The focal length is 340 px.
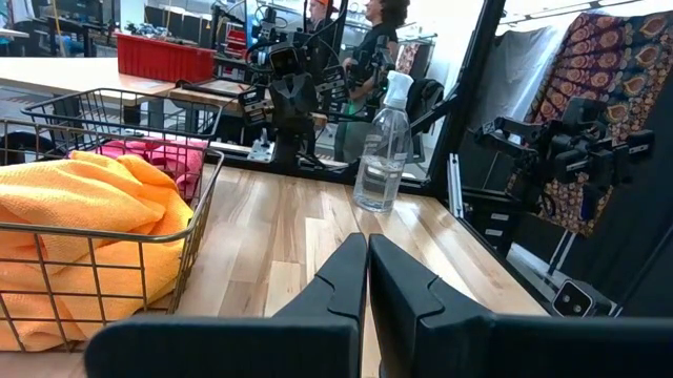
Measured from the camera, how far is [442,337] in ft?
0.173

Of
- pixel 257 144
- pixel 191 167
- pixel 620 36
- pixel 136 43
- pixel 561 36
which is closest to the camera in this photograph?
pixel 191 167

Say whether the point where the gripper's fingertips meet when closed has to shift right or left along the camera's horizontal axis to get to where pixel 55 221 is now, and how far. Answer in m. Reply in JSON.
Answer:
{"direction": "left", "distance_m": 0.200}

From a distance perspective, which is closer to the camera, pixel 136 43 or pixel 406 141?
pixel 406 141

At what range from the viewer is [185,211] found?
0.357 metres

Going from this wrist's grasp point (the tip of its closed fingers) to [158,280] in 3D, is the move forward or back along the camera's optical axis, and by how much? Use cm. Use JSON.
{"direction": "forward", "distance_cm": 17.9}

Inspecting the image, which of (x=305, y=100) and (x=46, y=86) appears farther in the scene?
(x=46, y=86)

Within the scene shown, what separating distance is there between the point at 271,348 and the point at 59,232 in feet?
0.766

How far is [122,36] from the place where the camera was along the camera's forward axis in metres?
1.797

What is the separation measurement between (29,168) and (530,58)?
3.342m

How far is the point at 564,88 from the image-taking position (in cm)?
242.8

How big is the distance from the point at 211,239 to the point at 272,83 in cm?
26.9

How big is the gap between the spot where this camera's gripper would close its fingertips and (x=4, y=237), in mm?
246

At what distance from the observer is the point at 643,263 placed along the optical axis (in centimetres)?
193.6

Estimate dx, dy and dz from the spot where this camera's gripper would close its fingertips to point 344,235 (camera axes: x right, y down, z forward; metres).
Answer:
(-0.002, 0.050, 0.424)

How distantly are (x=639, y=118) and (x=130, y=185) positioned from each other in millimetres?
2670

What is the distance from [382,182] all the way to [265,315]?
36.3 centimetres

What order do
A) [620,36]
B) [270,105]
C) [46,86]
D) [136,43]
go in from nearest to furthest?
[270,105]
[46,86]
[136,43]
[620,36]

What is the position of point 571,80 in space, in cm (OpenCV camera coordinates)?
(164.9, -79.2, 238.9)

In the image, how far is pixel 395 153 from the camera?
623 millimetres

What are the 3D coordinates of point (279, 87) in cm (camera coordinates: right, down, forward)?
(-9.8, -17.1, 55.9)

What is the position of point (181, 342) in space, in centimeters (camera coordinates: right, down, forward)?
(-1.6, 1.5, 3.4)

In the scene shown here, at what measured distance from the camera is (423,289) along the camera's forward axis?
6.9 cm

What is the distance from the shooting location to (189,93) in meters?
1.639

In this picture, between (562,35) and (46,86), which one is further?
(562,35)

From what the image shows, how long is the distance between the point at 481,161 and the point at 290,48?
290.0 centimetres

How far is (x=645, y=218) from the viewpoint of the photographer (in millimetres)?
1944
